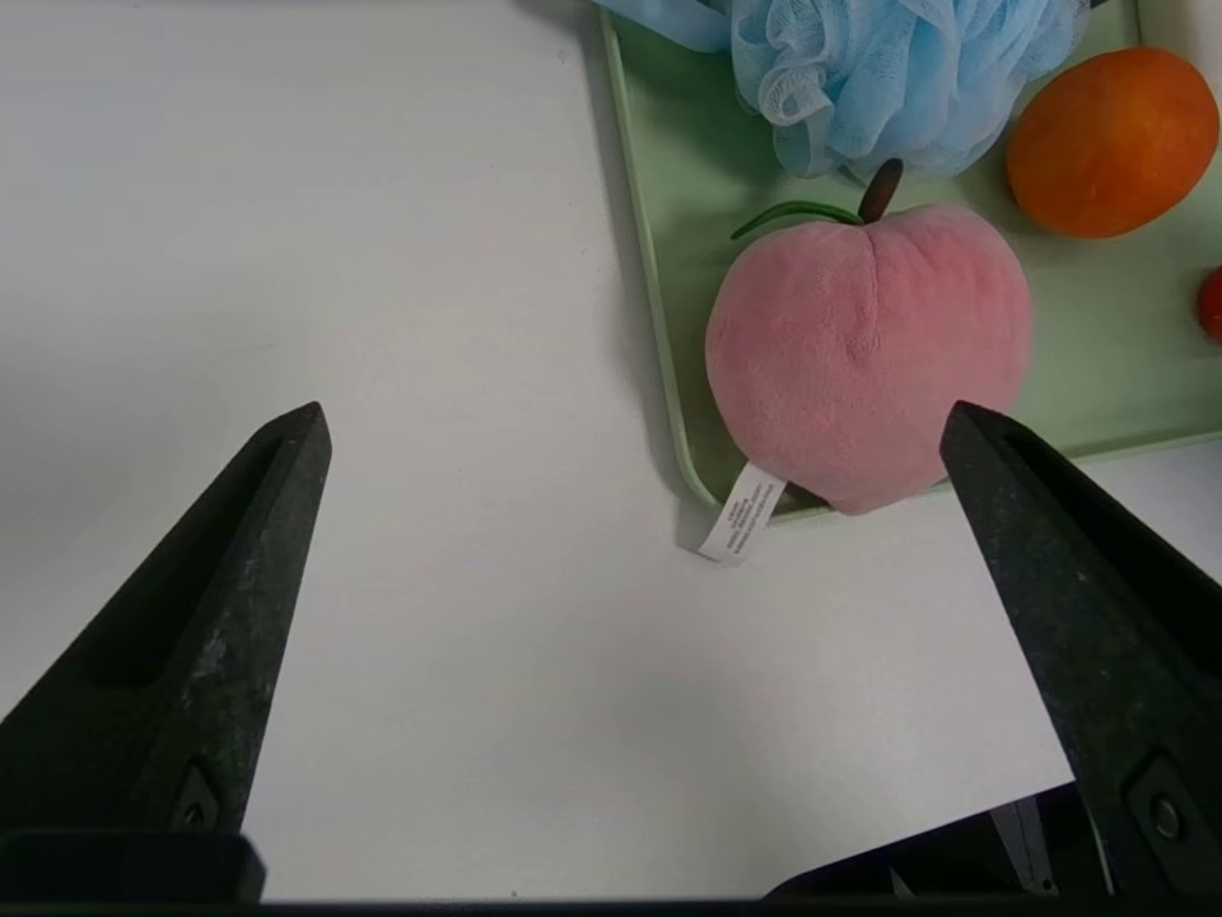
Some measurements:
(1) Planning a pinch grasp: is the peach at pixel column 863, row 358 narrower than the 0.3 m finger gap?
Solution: yes
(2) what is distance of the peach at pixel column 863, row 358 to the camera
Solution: About 264 mm from the camera.
